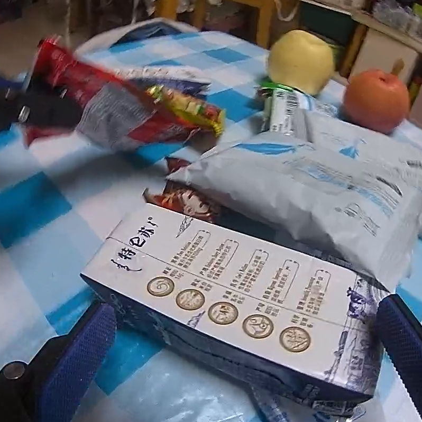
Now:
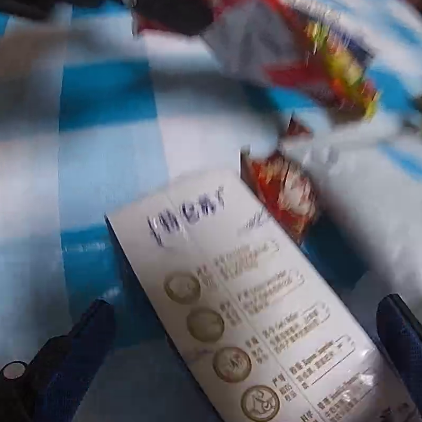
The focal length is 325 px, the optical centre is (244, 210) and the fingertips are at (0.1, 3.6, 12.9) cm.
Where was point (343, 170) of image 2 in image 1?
[214, 169]
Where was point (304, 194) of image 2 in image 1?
[200, 201]
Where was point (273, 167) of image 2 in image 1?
[169, 194]
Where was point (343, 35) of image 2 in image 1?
[176, 81]
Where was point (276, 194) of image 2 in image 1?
[181, 208]
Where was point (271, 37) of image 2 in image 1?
[125, 107]
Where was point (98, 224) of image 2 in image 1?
[72, 295]
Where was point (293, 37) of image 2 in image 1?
[139, 100]
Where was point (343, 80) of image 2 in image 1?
[188, 114]
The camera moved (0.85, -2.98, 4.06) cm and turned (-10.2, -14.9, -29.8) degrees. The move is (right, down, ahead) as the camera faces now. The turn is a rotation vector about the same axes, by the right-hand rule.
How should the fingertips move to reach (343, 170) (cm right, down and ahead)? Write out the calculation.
Same point in image 1: (214, 169)
Lens distortion: small
Corrected for the turn = (214, 169) rotated by (10.2, 14.9, 29.8) degrees = (338, 121)
Shift in y = 121 − 170 = -49 px
Pixels from centre = 121 − 210 = -89 px
Depth = (focal length × move down − pixels from centre × move ahead) / shift = (325 × (-2.98) − (-89) × 4.06) / (-49) = (-968.5 − (-361.34)) / (-49) = -607.16 / (-49) = 12.4 cm
Right of the camera = (x − centre x) × depth / focal length = (343 − 244) × 12.4 / 325 = 3.8 cm
Down from the camera = (y − centre y) × depth / focal length = (170 − 210) × 12.4 / 325 = -1.5 cm
From the fingertips = (right, down, depth) − fingertips = (3.8, -1.5, 12.4) − (0.1, 3.6, 12.9) = (3.7, -5.1, -0.5) cm
Would closing now pinch that exact spot? no
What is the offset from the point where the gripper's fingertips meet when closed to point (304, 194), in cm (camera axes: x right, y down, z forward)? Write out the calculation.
Same point in image 1: (200, 201)
Lens distortion: small
Corrected for the turn = (200, 201) rotated by (10.2, 14.9, 29.8) degrees = (307, 145)
Shift in y = 145 − 194 = -49 px
Pixels from centre = 145 − 210 = -65 px
Depth = (focal length × move down − pixels from centre × move ahead) / shift = (325 × (-2.98) − (-65) × 4.06) / (-49) = (-968.5 − (-263.9)) / (-49) = -704.6 / (-49) = 14.4 cm
Right of the camera = (x − centre x) × depth / focal length = (304 − 244) × 14.4 / 325 = 2.7 cm
Down from the camera = (y − centre y) × depth / focal length = (194 − 210) × 14.4 / 325 = -0.7 cm
From the fingertips = (right, down, depth) − fingertips = (2.7, -0.7, 14.4) − (0.1, 3.6, 12.9) = (2.6, -4.3, 1.5) cm
Would closing now pinch that exact spot? no
